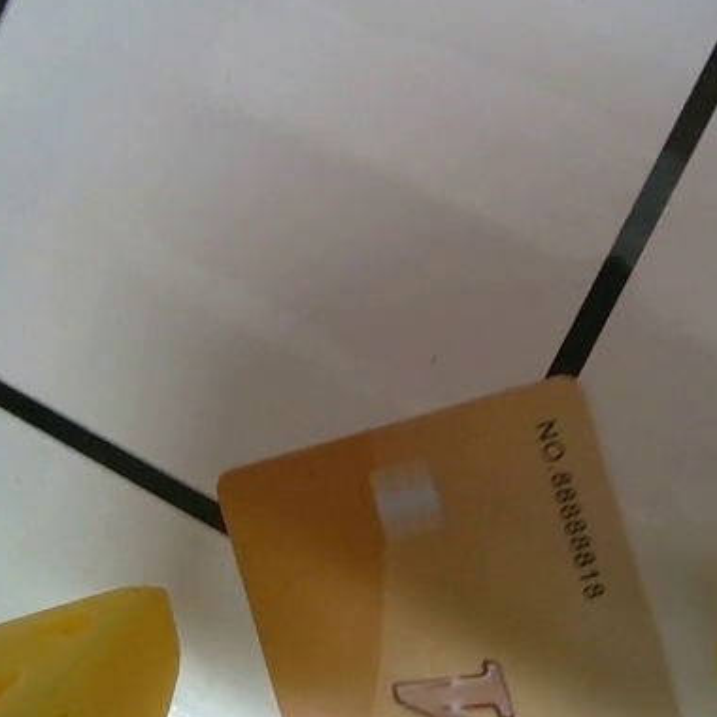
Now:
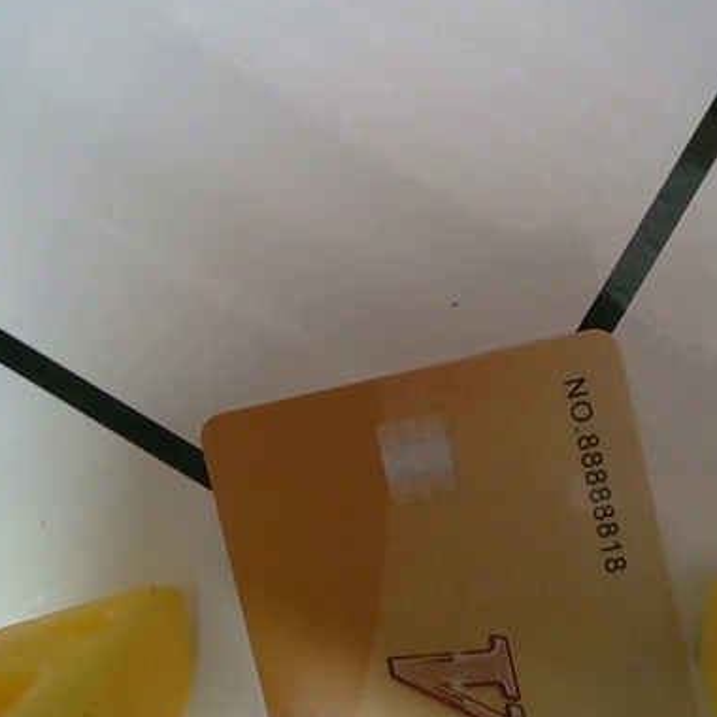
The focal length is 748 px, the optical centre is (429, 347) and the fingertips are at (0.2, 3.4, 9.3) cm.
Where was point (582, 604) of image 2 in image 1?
[565, 629]
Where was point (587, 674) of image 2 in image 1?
[575, 694]
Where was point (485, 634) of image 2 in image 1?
[479, 659]
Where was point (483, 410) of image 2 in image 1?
[464, 454]
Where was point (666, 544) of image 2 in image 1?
[641, 569]
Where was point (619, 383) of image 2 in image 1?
[586, 425]
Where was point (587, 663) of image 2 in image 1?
[574, 684]
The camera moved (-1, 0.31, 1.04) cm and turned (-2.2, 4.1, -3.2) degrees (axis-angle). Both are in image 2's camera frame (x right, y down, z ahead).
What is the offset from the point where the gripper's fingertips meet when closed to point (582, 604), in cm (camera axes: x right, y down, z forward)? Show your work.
In image 1: (565, 629)
Lens distortion: small
Corrected for the turn = (565, 629) rotated by (2.2, -4.1, 3.2) degrees = (494, 600)
Disparity in x = 494 - 582 = -88 px
Pixels from centre = 494 - 429 = 65 px
Depth = (focal length * move right - pixels from centre * move ahead) / disparity = (748 * (-1) - 65 * 1.04) / (-88) = (-748 - 67.6) / (-88) = -815.6 / (-88) = 9.3 cm
Right of the camera = (x - centre x) * depth / focal length = (582 - 429) * 9.3 / 748 = 1.9 cm
Down from the camera = (y - centre y) * depth / focal length = (604 - 347) * 9.3 / 748 = 3.2 cm
From the fingertips = (right, down, depth) - fingertips = (1.9, 3.2, 9.3) - (0.2, 3.4, 9.3) = (1.7, -0.2, 0.0) cm
If I closed now, would that point be between the fingertips? yes
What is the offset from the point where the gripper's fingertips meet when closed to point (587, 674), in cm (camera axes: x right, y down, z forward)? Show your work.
In image 1: (575, 694)
Lens distortion: small
Corrected for the turn = (575, 694) rotated by (2.2, -4.1, 3.2) degrees = (500, 662)
Disparity in x = 500 - 587 = -87 px
Pixels from centre = 500 - 429 = 71 px
Depth = (focal length * move right - pixels from centre * move ahead) / disparity = (748 * (-1) - 71 * 1.04) / (-87) = (-748 - 73.84) / (-87) = -821.84 / (-87) = 9.4 cm
Right of the camera = (x - centre x) * depth / focal length = (587 - 429) * 9.4 / 748 = 2.0 cm
Down from the camera = (y - centre y) * depth / focal length = (674 - 347) * 9.4 / 748 = 4.1 cm
From the fingertips = (right, down, depth) - fingertips = (2.0, 4.1, 9.4) - (0.2, 3.4, 9.3) = (1.8, 0.7, 0.1) cm
If I closed now, would that point be between the fingertips? yes
